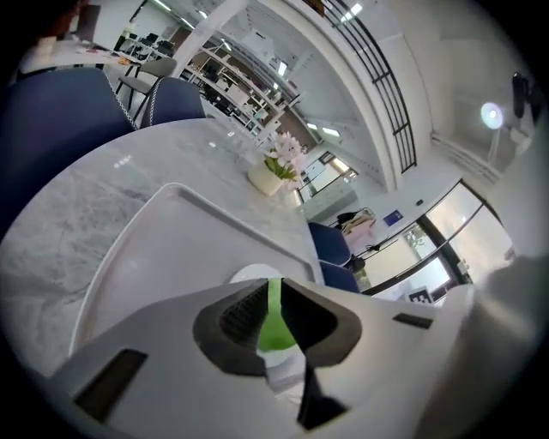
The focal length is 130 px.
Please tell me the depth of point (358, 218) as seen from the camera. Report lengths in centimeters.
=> Approx. 273.3 cm
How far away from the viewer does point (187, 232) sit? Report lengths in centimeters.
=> Approx. 16.2 cm
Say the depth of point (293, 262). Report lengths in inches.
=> Approx. 12.7 in
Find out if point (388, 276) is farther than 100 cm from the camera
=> Yes
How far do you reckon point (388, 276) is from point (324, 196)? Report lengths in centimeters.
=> Approx. 286.7 cm
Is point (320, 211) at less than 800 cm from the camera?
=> Yes
